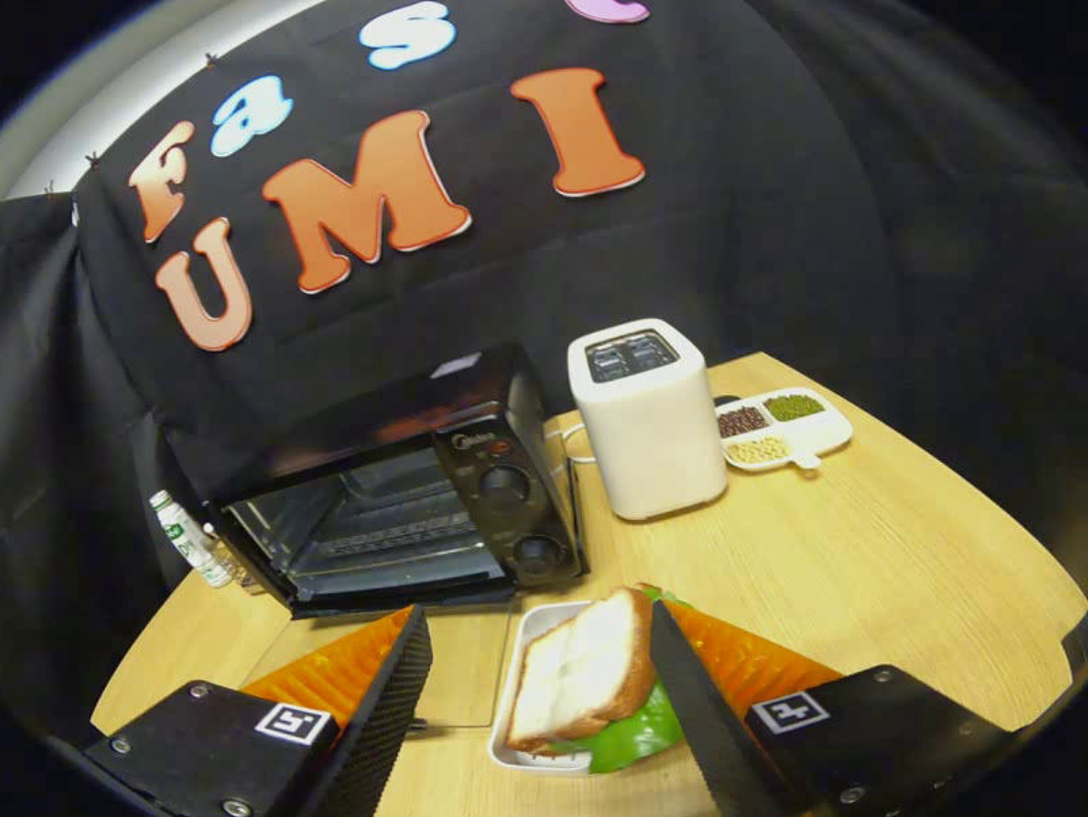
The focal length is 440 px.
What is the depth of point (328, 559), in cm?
41.1
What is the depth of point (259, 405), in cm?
79.1
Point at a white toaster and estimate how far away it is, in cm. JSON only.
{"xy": [646, 418], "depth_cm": 34.0}
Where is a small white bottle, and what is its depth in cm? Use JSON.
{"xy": [186, 538], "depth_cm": 46.8}
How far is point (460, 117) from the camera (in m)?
0.536
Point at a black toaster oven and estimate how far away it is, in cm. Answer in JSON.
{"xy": [402, 494], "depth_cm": 50.5}
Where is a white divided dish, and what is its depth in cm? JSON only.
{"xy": [784, 429], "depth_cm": 40.4}
